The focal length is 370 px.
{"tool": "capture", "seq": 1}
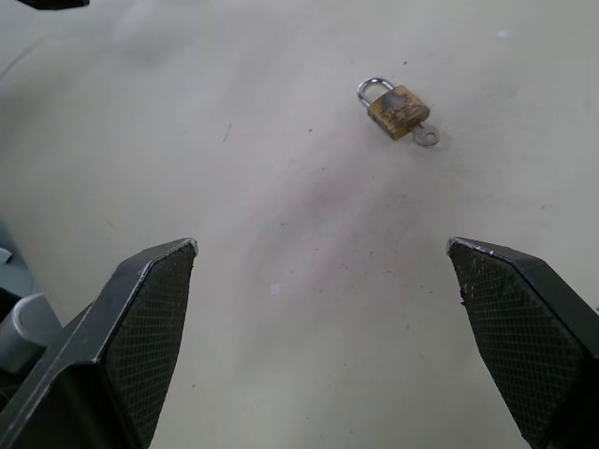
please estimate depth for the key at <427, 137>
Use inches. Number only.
6.8
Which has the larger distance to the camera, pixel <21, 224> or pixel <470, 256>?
pixel <21, 224>
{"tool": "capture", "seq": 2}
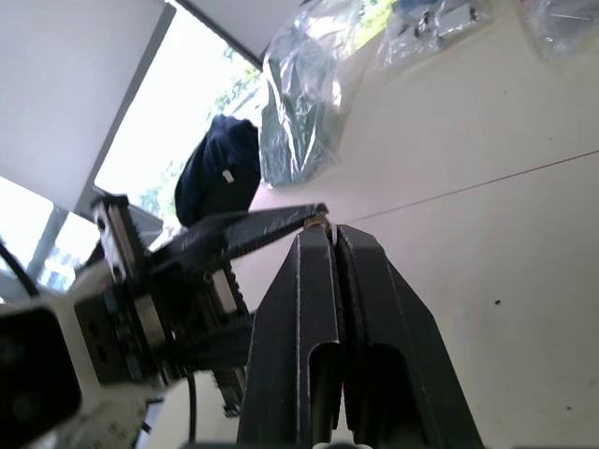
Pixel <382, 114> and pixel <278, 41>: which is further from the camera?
pixel <278, 41>
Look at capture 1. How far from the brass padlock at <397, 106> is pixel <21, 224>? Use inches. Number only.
9.3
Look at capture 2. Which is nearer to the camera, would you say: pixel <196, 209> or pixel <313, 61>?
pixel <313, 61>
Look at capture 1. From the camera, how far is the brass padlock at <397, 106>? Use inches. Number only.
7.0
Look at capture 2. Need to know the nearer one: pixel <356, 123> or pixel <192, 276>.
pixel <192, 276>
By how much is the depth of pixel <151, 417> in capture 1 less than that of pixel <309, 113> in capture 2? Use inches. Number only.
17.7
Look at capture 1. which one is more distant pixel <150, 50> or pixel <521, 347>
pixel <150, 50>
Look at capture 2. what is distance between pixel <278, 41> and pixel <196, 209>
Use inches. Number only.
23.2
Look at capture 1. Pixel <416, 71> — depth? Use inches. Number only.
7.4
